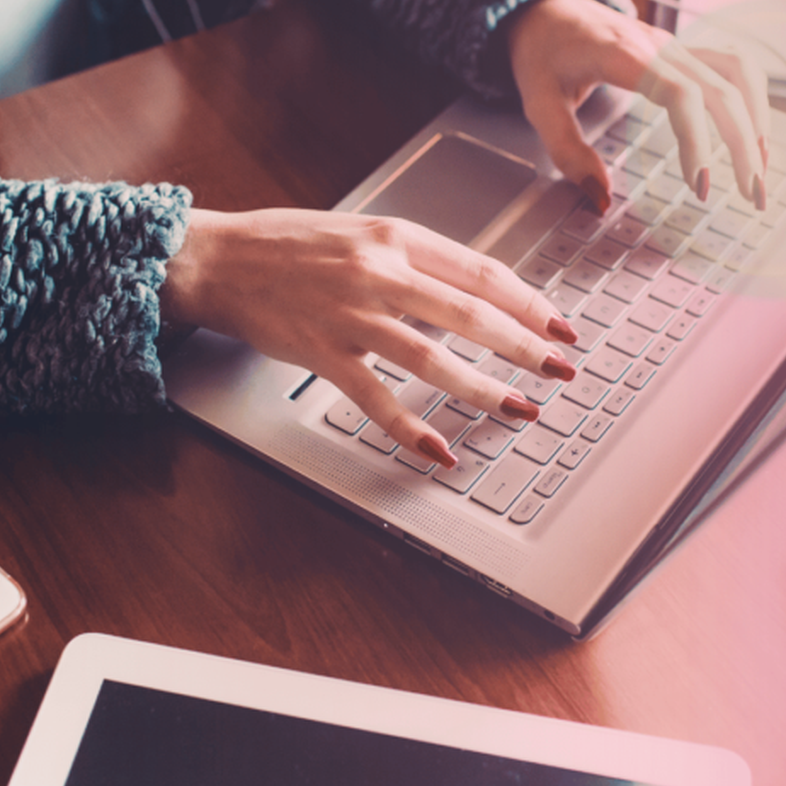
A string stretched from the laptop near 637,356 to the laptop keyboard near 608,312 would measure 2.7 cm.
